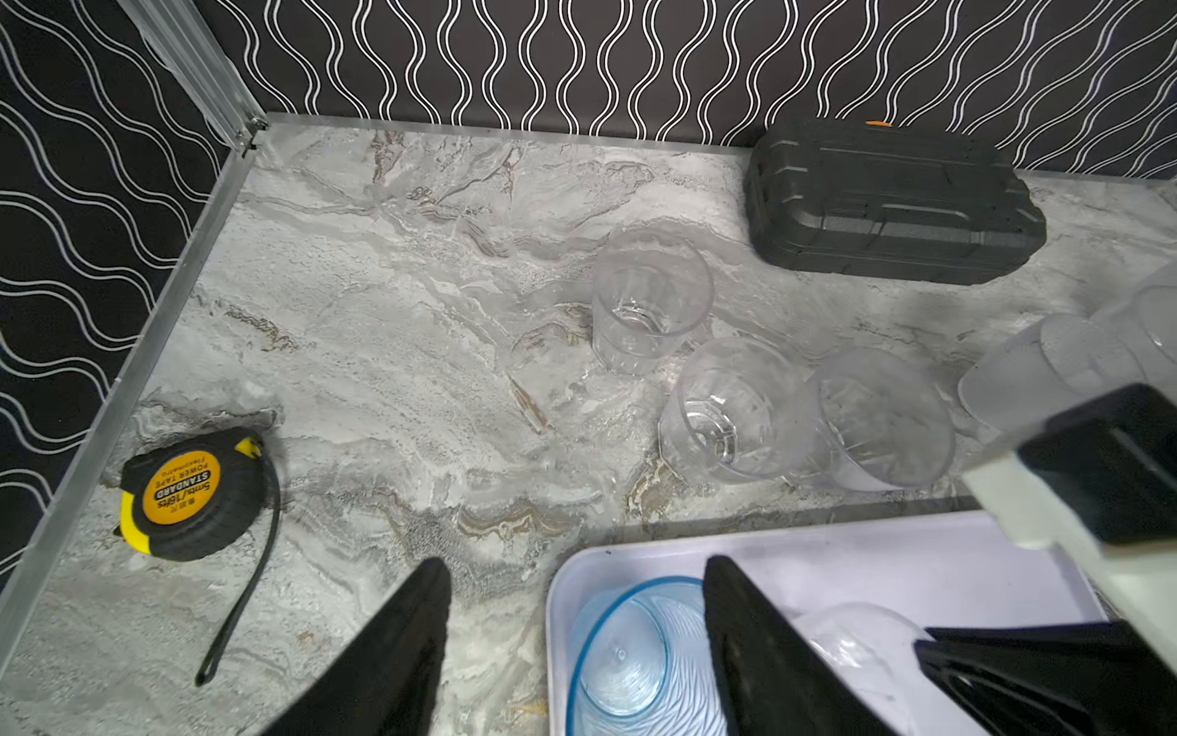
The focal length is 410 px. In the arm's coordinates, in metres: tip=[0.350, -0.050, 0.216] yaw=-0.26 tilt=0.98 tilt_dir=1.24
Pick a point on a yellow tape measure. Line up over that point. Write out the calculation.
Yellow tape measure: at (192, 490)
Where the gripper would land: (549, 589)
Error right in the picture ≈ -0.217 m
Error up in the picture ≈ 0.049 m
Picture right, in the arm's axes = (cos(yaw), sin(yaw)) = (cos(-0.26), sin(-0.26)) = (0.966, -0.257)
Picture up, in the arm's axes = (-sin(yaw), cos(yaw)) = (0.257, 0.966)
Move = error right × picture right + error up × picture up = -0.217 × (0.966, -0.257) + 0.049 × (0.257, 0.966) = (-0.197, 0.103) m
Target = tip + move = (0.350, -0.050) + (-0.197, 0.103) = (0.153, 0.053) m
Length of the move = √((-0.197)² + 0.103²) = 0.222 m
Already lined up (within 0.02 m)? 0.222 ≥ 0.02, so no
